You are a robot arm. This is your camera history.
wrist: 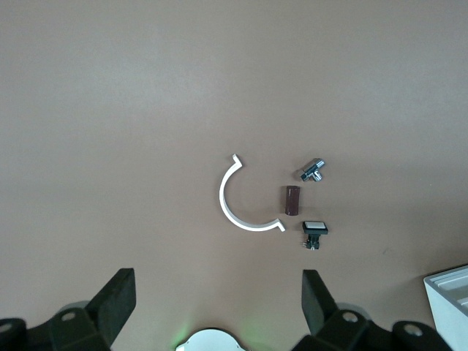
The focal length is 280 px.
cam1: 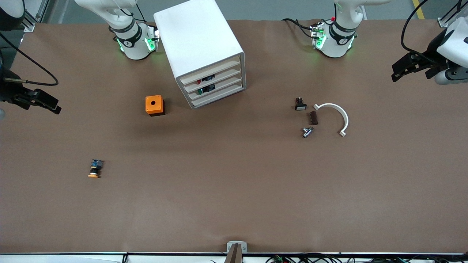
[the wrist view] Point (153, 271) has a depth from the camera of 68.4 cm.
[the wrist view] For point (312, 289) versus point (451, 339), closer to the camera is point (312, 289).
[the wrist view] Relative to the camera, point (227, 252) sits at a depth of 66.6 cm.
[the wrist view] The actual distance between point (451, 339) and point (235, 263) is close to 49.4 cm.
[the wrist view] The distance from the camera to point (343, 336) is 9.5 cm.
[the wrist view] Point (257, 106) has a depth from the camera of 59.3 cm.
